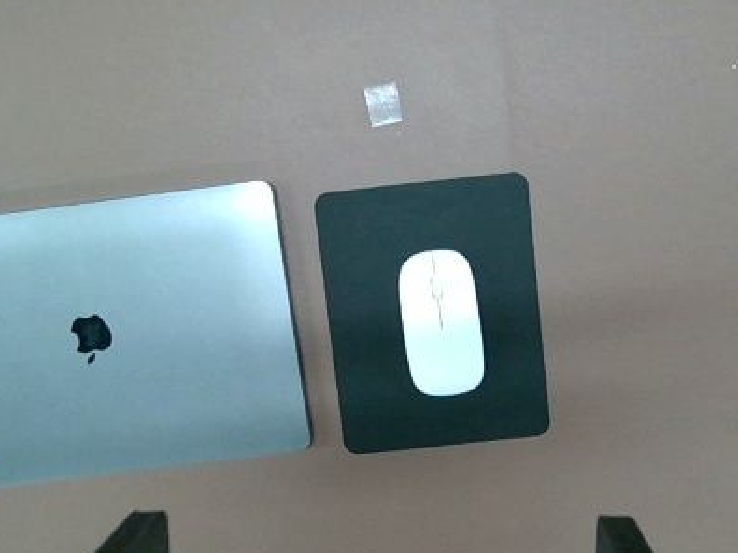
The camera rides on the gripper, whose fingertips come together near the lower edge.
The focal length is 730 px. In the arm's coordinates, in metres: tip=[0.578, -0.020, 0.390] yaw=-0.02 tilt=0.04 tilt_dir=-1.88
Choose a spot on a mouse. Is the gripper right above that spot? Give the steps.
Mouse: pixel (438, 296)
Spot straight below the gripper: (423, 272)
Gap right in the picture ≈ 0.010 m
Gap up in the picture ≈ -0.018 m
Picture right, in the arm's axes = (cos(yaw), sin(yaw)) = (cos(-0.02), sin(-0.02)) = (1.000, -0.020)
Picture up, in the arm's axes = (-sin(yaw), cos(yaw)) = (0.020, 1.000)
Move = gap right × picture right + gap up × picture up = 0.010 × (1.000, -0.020) + (-0.018) × (0.020, 1.000) = (0.010, -0.018) m
Goal = tip + move = (0.578, -0.020) + (0.010, -0.018) = (0.588, -0.038) m
Length of the move = √(0.010² + (-0.018)²) = 0.021 m
Lined up (within 0.02 m)? 0.021 ≥ 0.02, so no
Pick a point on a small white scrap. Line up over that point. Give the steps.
Small white scrap: pixel (383, 111)
Spot straight below the gripper: (423, 272)
Gap right in the picture ≈ -0.027 m
Gap up in the picture ≈ 0.122 m
Picture right, in the arm's axes = (cos(yaw), sin(yaw)) = (cos(-0.02), sin(-0.02)) = (1.000, -0.020)
Picture up, in the arm's axes = (-sin(yaw), cos(yaw)) = (0.020, 1.000)
Move = gap right × picture right + gap up × picture up = -0.027 × (1.000, -0.020) + 0.122 × (0.020, 1.000) = (-0.025, 0.123) m
Goal = tip + move = (0.578, -0.020) + (-0.025, 0.123) = (0.553, 0.103) m
Length of the move = √((-0.025)² + 0.123²) = 0.126 m
Lined up already (within 0.02 m)? 0.126 ≥ 0.02, so no
